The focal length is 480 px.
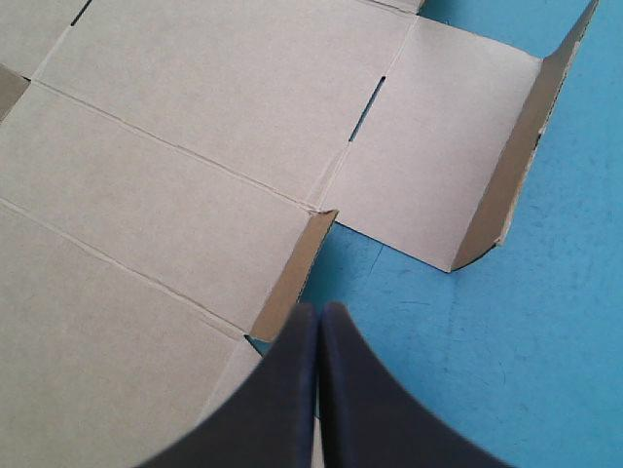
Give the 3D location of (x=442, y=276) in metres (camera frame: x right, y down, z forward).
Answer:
(0.090, 0.044, 0.328)

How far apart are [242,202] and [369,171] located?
98mm

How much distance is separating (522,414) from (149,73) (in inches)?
14.70

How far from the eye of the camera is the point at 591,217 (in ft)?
1.073

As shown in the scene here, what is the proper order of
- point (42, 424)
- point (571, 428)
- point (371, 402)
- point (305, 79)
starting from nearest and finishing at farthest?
1. point (371, 402)
2. point (571, 428)
3. point (42, 424)
4. point (305, 79)

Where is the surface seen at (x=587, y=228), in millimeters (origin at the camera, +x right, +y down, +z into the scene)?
(185, 12, 325)

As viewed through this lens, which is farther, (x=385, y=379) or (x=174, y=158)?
(x=174, y=158)

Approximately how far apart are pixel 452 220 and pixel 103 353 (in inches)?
10.26

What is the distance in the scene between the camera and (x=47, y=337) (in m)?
0.346

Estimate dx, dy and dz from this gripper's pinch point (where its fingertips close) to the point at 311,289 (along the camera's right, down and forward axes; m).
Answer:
(-0.001, 0.022, 0.214)

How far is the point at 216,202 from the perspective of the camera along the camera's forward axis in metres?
0.364

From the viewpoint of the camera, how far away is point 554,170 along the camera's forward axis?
1.115 feet

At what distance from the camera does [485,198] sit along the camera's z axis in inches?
13.13

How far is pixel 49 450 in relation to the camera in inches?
12.69

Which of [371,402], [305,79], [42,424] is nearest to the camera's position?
[371,402]

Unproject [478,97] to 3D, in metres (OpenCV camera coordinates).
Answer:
(0.126, -0.085, 0.364)

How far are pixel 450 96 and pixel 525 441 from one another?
0.239 metres

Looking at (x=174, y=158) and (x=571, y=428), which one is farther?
(x=174, y=158)

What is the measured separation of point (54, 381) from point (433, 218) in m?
0.287

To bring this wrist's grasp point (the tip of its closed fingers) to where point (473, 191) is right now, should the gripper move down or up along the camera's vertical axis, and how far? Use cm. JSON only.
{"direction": "up", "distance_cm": 4.6}

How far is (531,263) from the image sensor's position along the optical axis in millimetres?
323

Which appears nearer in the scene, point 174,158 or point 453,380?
point 453,380

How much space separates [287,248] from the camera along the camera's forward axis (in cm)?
34.6

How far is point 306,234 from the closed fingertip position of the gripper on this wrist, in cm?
21.6

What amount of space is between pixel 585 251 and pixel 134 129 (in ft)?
1.130

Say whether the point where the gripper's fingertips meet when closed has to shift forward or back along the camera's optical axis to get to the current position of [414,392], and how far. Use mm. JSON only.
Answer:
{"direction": "forward", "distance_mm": 186}

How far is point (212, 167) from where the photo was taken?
0.373 metres
